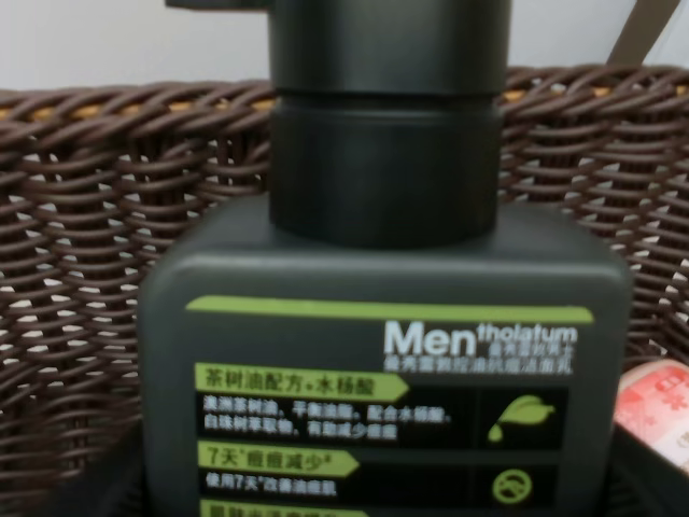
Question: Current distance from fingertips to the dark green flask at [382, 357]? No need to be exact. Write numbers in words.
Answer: six centimetres

